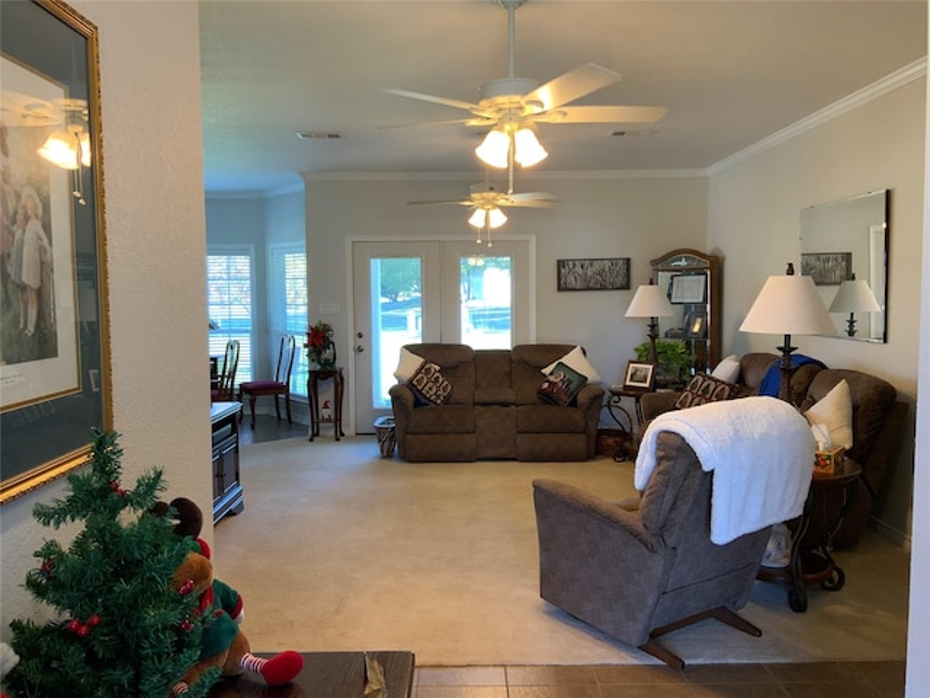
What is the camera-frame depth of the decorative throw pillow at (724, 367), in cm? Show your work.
Edge pixels: (711, 372), (740, 372)
Actual size across the line of sight: about 23.1 cm
Size in pixels = 740 - 711 = 29 px
Focal length: about 700 px
Depth = focal length * actual size / size in pixels = 700 * 23.1 / 29 = 557.6 cm
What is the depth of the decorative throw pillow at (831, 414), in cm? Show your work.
Edge pixels: (844, 378), (844, 450)
Actual size across the line of sight: about 38.3 cm
Size in pixels = 450 - 378 = 72 px
Depth = focal length * actual size / size in pixels = 700 * 38.3 / 72 = 372.4 cm
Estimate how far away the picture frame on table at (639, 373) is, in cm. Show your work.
Edge pixels: (624, 375), (654, 375)
Actual size across the line of sight: about 26.8 cm
Size in pixels = 654 - 624 = 30 px
Depth = focal length * actual size / size in pixels = 700 * 26.8 / 30 = 625.3 cm
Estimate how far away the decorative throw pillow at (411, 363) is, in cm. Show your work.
Edge pixels: (414, 353), (398, 381)
Actual size across the line of sight: about 30.1 cm
Size in pixels = sqrt((414 - 398)^2 + (381 - 353)^2) = 32 px
Depth = focal length * actual size / size in pixels = 700 * 30.1 / 32 = 658.4 cm
